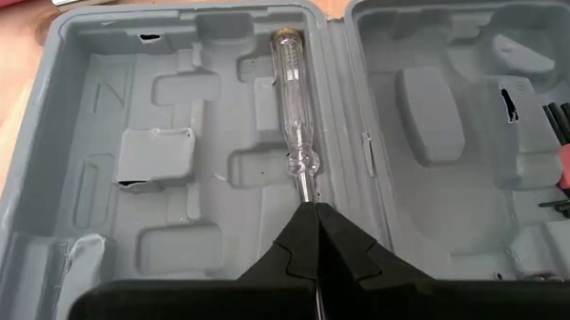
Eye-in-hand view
Prompt: Which one is closer up, the point at (529, 54) or the point at (89, 279)?
Response: The point at (89, 279) sits closer.

Prompt: Which one is closer up, the point at (281, 61) or the point at (179, 194)?
Response: The point at (179, 194) sits closer.

Prompt: Which one is closer up, the point at (151, 217) or the point at (220, 93)?
Response: The point at (151, 217) sits closer.

